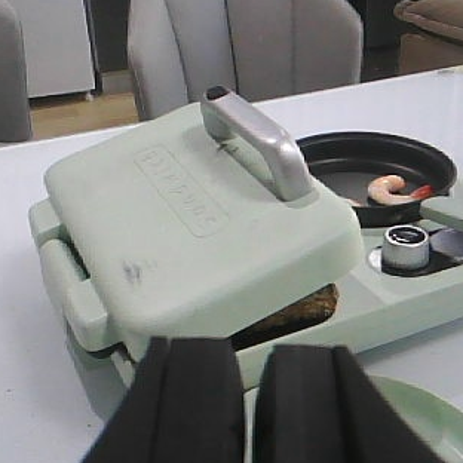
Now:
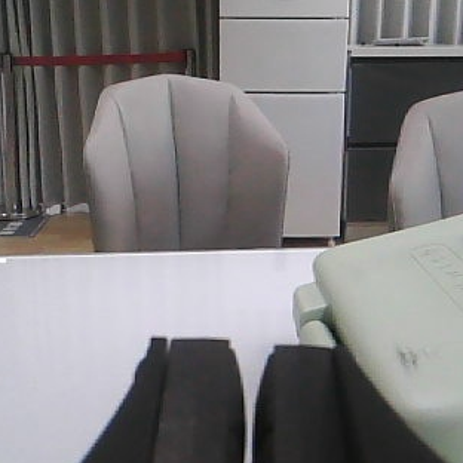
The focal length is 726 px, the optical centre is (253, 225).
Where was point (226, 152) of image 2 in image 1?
out of view
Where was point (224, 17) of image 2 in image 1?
out of view
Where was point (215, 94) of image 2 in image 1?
out of view
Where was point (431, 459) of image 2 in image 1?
on the gripper
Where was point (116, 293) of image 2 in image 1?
out of view
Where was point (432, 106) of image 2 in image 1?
out of view
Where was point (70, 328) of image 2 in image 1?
out of view
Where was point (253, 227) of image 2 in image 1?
out of view
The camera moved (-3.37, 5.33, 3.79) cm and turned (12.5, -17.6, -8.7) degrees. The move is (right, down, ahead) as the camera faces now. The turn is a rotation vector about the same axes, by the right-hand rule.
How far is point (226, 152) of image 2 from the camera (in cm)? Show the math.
In image 1: out of view, so can't triangulate
Estimated depth ≈ 178.5 cm
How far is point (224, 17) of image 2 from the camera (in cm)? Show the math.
In image 1: out of view, so can't triangulate
Estimated depth ≈ 326.4 cm
